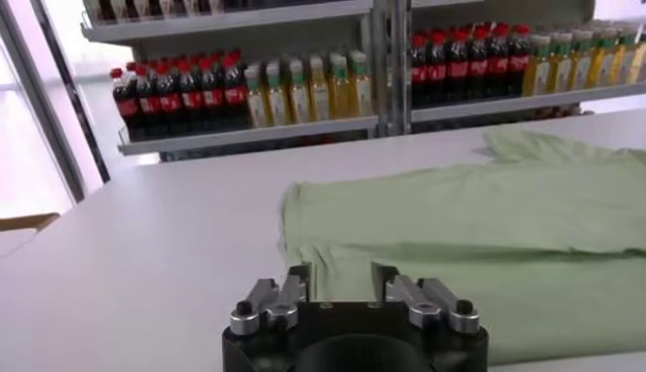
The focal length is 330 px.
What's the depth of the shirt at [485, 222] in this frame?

37.8 cm

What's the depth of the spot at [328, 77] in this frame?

113.6 cm

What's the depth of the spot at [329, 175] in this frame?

54.9 cm

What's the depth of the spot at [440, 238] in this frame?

36.0 cm

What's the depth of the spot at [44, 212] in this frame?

196.8 cm

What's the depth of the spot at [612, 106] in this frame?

168.9 cm

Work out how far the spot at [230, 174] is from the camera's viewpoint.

59.2 cm

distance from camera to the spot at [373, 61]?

109.9 cm

